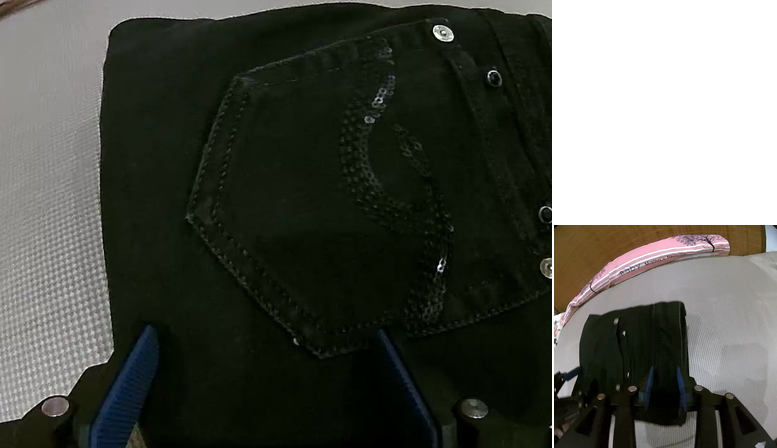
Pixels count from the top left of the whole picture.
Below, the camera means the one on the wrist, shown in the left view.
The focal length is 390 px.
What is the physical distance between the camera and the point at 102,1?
0.30 metres

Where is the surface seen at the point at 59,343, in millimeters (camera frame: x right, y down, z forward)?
(-88, 49, 137)

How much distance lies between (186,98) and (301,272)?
0.244 feet

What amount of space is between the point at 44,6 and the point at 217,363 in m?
0.41

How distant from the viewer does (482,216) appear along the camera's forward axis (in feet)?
0.39

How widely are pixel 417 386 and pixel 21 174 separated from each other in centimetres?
21.8

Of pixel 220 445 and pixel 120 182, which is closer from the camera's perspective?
pixel 220 445

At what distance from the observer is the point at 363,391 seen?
0.332 feet

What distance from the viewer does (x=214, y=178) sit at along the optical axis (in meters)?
0.12

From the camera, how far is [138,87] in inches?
5.35

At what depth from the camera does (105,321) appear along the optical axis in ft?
0.47

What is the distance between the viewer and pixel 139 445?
0.380 ft

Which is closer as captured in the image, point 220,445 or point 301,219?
point 220,445

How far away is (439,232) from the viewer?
11.8cm

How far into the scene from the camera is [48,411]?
64 millimetres

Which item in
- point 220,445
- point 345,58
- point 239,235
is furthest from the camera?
point 345,58

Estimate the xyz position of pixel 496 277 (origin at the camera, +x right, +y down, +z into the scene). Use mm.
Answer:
(73, 17, 113)

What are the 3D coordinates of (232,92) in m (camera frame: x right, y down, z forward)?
(-0.015, -0.047, 0.133)

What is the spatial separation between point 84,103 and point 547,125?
0.824 ft

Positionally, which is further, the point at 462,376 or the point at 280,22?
the point at 280,22

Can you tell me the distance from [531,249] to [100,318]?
167mm

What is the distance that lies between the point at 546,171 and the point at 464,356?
0.08 m

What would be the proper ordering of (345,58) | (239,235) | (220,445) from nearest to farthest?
1. (220,445)
2. (239,235)
3. (345,58)
